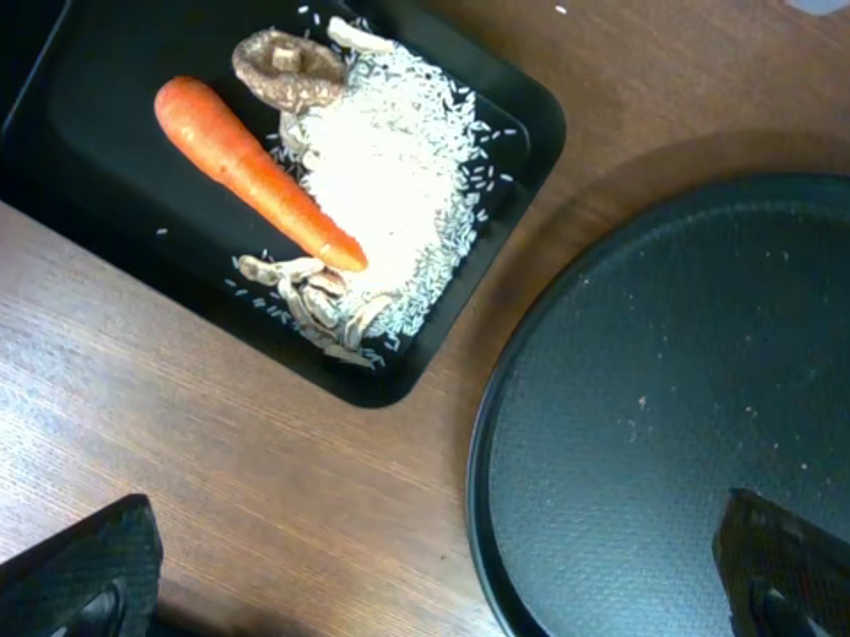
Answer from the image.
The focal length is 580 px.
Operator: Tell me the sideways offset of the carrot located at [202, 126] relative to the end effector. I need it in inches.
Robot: left 4.7
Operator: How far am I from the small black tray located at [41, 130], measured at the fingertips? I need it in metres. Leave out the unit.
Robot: 0.332
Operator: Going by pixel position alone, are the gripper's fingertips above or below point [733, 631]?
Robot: above
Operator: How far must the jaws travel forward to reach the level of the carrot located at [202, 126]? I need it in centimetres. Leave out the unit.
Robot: 22.5
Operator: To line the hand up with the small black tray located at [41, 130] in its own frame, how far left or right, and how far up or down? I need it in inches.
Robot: left 8.5 and up 1.2
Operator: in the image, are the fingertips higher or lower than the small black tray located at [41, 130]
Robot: lower
